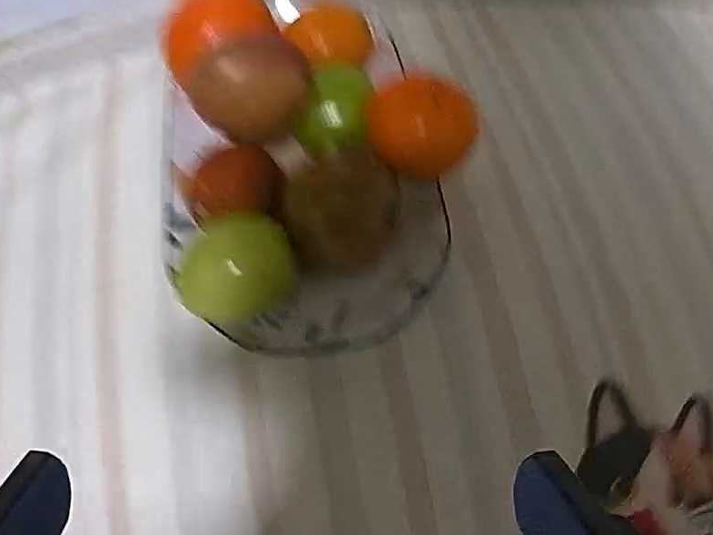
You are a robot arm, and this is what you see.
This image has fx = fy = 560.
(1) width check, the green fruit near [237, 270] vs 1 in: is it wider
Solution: yes
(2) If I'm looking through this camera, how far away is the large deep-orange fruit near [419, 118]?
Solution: around 26.9 cm
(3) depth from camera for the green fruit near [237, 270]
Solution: around 25.8 cm
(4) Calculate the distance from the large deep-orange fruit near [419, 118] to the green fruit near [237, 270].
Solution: around 12.0 cm
